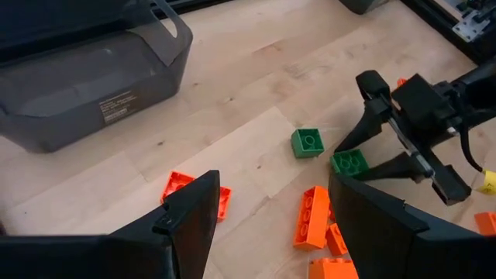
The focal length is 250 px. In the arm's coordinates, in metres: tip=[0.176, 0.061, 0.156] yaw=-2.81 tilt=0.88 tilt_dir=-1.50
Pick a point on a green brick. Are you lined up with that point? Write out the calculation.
Green brick: pixel (307, 144)
Spot straight below the gripper: (209, 238)
Error right in the image ≈ 0.114 m
Error up in the image ≈ 0.114 m
Image right, in the arm's axes = (cos(yaw), sin(yaw)) = (cos(-2.81), sin(-2.81)) = (-0.946, -0.326)
Image up, in the arm's axes = (-sin(yaw), cos(yaw)) = (0.326, -0.946)
Move = error right * image right + error up * image up = 0.114 * (-0.946, -0.326) + 0.114 * (0.326, -0.946) = (-0.071, -0.145) m
New position = tip + move = (0.176, 0.061) + (-0.071, -0.145) = (0.105, -0.084) m
Length of the move = sqrt((-0.071)^2 + (-0.145)^2) = 0.161 m
Lined up (within 0.02 m)? 0.161 >= 0.02, so no
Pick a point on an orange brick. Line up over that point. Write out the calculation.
Orange brick: pixel (336, 245)
Spot straight below the gripper: (209, 238)
Error right in the image ≈ 0.135 m
Error up in the image ≈ -0.006 m
Image right, in the arm's axes = (cos(yaw), sin(yaw)) = (cos(-2.81), sin(-2.81)) = (-0.946, -0.326)
Image up, in the arm's axes = (-sin(yaw), cos(yaw)) = (0.326, -0.946)
Move = error right * image right + error up * image up = 0.135 * (-0.946, -0.326) + (-0.006) * (0.326, -0.946) = (-0.130, -0.038) m
New position = tip + move = (0.176, 0.061) + (-0.130, -0.038) = (0.046, 0.023) m
Length of the move = sqrt((-0.130)^2 + (-0.038)^2) = 0.135 m
Lined up already (within 0.02 m)? 0.135 >= 0.02, so no
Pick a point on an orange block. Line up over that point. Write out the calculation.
Orange block: pixel (308, 240)
Spot straight below the gripper: (209, 238)
Error right in the image ≈ 0.096 m
Error up in the image ≈ -0.003 m
Image right, in the arm's axes = (cos(yaw), sin(yaw)) = (cos(-2.81), sin(-2.81)) = (-0.946, -0.326)
Image up, in the arm's axes = (-sin(yaw), cos(yaw)) = (0.326, -0.946)
Move = error right * image right + error up * image up = 0.096 * (-0.946, -0.326) + (-0.003) * (0.326, -0.946) = (-0.092, -0.028) m
New position = tip + move = (0.176, 0.061) + (-0.092, -0.028) = (0.084, 0.033) m
Length of the move = sqrt((-0.092)^2 + (-0.028)^2) = 0.096 m
Lined up already (within 0.02 m)? 0.096 >= 0.02, so no
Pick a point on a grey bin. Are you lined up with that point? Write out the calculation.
Grey bin: pixel (76, 85)
Spot straight below the gripper: (209, 238)
Error right in the image ≈ -0.169 m
Error up in the image ≈ 0.163 m
Image right, in the arm's axes = (cos(yaw), sin(yaw)) = (cos(-2.81), sin(-2.81)) = (-0.946, -0.326)
Image up, in the arm's axes = (-sin(yaw), cos(yaw)) = (0.326, -0.946)
Move = error right * image right + error up * image up = -0.169 * (-0.946, -0.326) + 0.163 * (0.326, -0.946) = (0.213, -0.099) m
New position = tip + move = (0.176, 0.061) + (0.213, -0.099) = (0.389, -0.038) m
Length of the move = sqrt(0.213^2 + (-0.099)^2) = 0.235 m
Lined up (within 0.02 m)? 0.235 >= 0.02, so no
